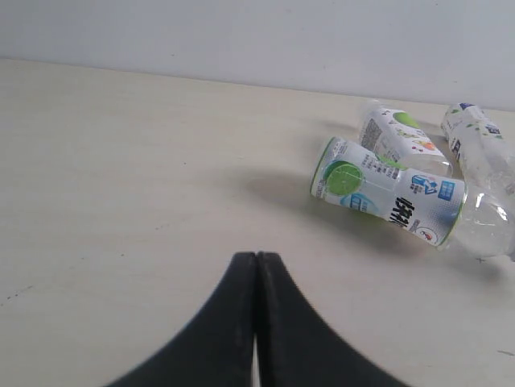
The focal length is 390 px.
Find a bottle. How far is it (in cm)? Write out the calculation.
Location: (451, 214)
Opposite edges: (408, 231), (429, 173)
Size in the image = √((429 - 408)² + (231 - 173)²) = 62 px
True size ≈ 6.0 cm
Distance = focal length · true size / size in the image = 390 · 6.0 / 62 = 37.7 cm
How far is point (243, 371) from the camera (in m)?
0.062
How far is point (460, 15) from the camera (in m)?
0.641
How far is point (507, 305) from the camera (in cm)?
35.9
